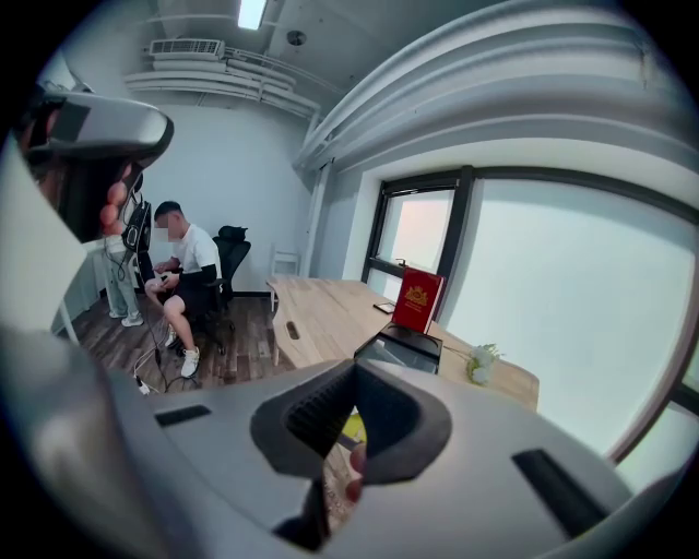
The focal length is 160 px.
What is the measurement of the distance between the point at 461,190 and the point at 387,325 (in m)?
1.093

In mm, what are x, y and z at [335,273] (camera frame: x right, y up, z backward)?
(-209, 45, -1843)

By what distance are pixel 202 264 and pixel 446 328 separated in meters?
1.804

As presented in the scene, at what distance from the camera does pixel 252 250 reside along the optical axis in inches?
82.74

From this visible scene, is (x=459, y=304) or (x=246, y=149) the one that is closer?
(x=459, y=304)

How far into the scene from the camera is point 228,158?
5.097ft

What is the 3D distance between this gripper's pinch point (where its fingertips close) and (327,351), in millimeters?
414

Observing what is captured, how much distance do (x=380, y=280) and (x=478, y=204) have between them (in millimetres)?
1129

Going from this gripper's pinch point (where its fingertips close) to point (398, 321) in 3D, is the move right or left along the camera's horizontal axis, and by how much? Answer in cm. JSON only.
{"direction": "right", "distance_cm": 20.4}

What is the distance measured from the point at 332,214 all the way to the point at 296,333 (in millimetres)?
1810

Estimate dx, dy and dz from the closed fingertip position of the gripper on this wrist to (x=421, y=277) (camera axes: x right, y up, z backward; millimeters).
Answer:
(276, 51, -532)

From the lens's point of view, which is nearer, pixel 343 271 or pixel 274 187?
pixel 343 271

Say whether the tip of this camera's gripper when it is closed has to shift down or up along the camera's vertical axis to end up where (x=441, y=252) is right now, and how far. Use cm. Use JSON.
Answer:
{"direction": "up", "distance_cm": 23.2}

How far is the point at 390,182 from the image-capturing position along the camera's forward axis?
5.197 ft

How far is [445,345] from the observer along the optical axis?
0.598 metres

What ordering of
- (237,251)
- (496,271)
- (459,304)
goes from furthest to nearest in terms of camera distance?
(237,251), (459,304), (496,271)

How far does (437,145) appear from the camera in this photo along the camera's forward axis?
2.740 ft

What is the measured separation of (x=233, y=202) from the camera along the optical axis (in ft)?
5.822

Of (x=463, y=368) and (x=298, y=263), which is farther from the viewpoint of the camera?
(x=298, y=263)

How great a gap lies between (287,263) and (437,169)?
7.308 ft

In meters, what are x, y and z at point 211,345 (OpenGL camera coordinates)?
(-1.287, -0.614, -1.143)

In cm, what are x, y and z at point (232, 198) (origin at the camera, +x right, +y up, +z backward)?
(-160.8, 104.4, -175.0)

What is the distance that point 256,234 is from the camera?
81.11 inches

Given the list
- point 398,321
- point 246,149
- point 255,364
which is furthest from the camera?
point 246,149

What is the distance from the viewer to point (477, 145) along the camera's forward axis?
646 millimetres

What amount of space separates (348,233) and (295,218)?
1.104 metres

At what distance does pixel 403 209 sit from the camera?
1.521 m
